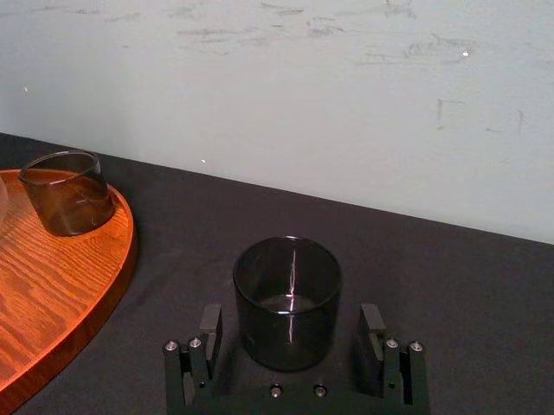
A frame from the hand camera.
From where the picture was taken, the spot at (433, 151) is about 325 millimetres away.
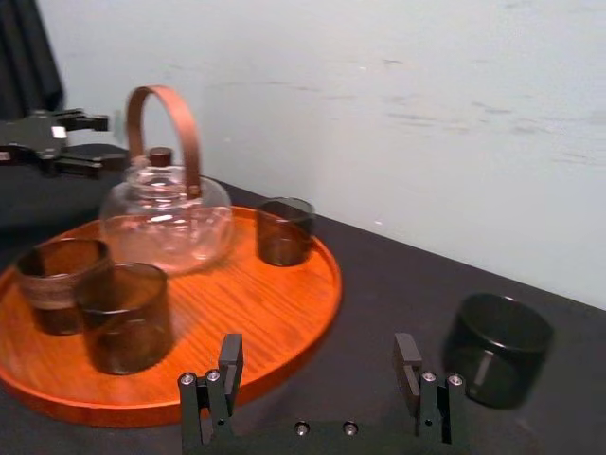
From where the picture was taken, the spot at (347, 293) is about 397 millimetres away.
